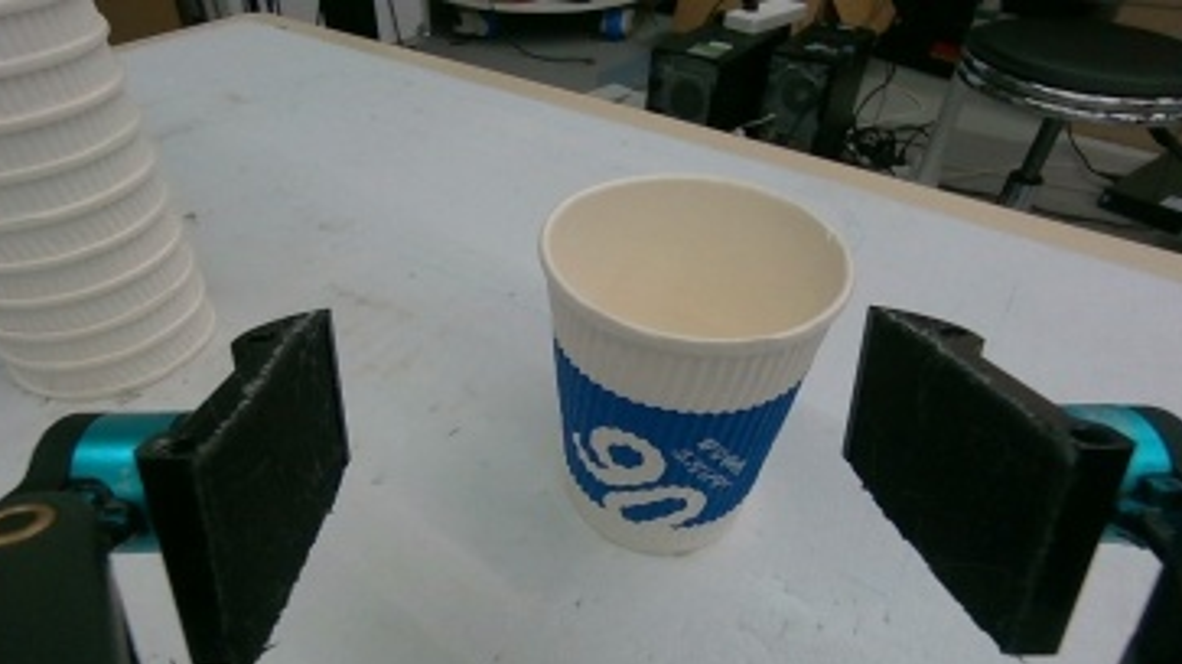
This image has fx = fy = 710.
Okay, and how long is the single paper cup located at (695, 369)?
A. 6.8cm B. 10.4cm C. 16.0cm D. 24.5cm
B

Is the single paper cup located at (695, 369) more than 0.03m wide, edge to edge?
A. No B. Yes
B

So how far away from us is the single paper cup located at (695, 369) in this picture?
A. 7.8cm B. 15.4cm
B

